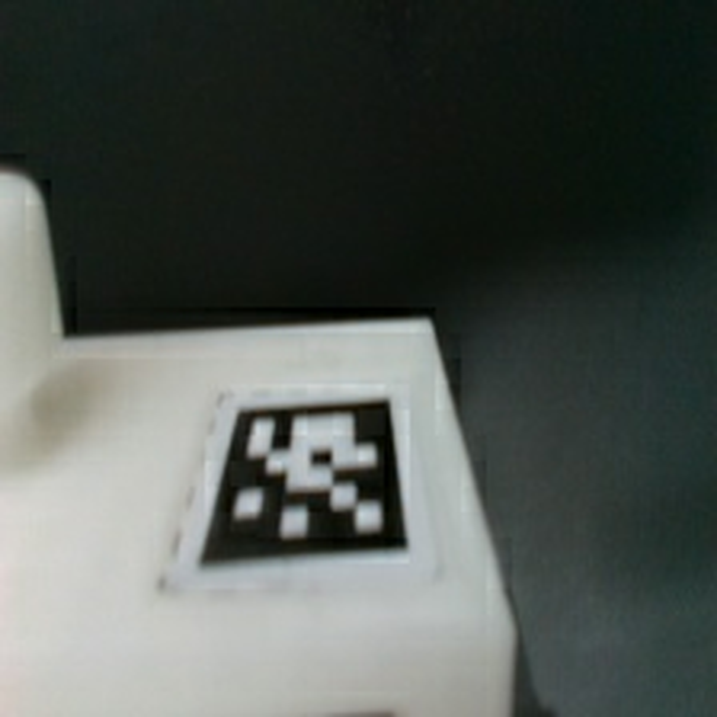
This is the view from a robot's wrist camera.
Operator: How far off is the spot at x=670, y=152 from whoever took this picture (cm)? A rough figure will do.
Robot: 9
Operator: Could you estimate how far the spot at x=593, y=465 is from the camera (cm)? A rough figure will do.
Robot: 10
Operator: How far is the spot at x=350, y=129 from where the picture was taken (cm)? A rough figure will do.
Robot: 8
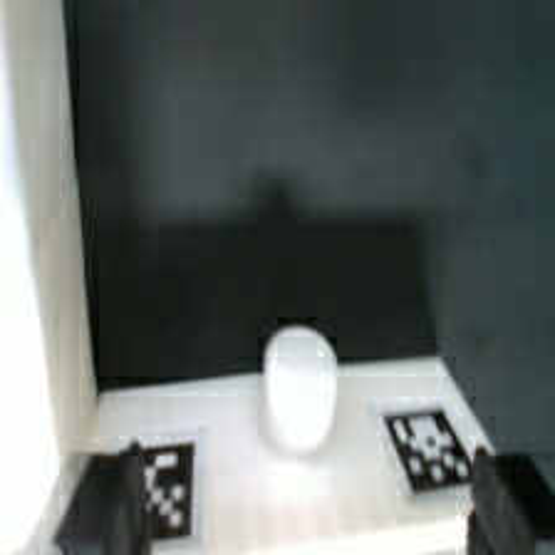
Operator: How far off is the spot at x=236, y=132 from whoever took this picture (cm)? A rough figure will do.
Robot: 11
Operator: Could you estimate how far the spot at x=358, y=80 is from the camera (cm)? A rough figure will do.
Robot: 11
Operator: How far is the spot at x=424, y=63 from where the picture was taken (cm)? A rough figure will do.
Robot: 11
